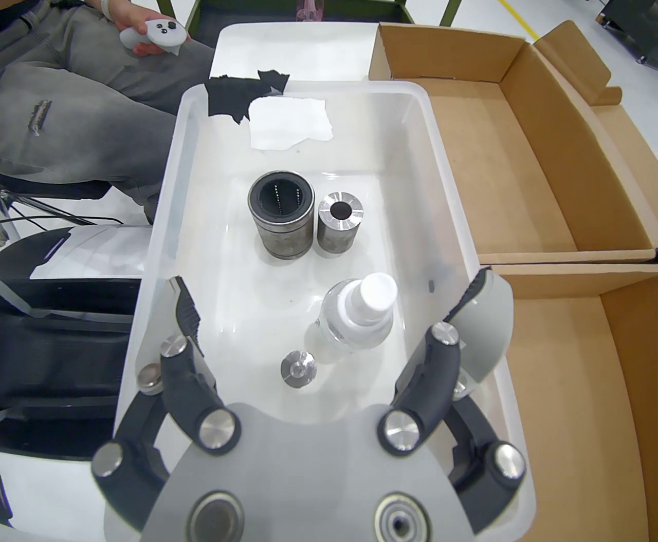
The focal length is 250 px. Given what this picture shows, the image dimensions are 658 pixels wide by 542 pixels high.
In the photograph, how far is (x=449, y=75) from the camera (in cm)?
34.3

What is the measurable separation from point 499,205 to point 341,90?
0.219m

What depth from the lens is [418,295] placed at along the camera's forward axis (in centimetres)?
20.8

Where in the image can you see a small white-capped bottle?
[359, 312]

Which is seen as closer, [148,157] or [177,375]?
[177,375]

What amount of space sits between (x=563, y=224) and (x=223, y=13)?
41.97 inches

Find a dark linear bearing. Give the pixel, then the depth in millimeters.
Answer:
(281,220), 182 millimeters

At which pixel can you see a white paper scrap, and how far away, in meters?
(290,123), 0.223 meters

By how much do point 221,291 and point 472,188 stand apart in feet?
0.987

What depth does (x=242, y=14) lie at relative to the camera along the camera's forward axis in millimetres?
739

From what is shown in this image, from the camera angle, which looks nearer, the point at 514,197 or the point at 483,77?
the point at 514,197

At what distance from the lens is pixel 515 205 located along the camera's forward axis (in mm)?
274

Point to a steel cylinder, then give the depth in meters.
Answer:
(339, 222), 0.204 meters

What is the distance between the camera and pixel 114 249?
1.581 ft

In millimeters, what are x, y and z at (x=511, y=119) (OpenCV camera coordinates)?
(271, -200, 325)

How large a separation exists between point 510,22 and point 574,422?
290.3 cm

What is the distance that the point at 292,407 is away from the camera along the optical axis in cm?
20.1

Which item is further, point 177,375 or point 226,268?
point 226,268

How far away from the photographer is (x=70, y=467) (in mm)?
344

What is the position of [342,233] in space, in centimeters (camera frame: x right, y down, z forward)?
(1.8, -2.3, 20.7)

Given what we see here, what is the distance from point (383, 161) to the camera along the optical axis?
0.269 metres
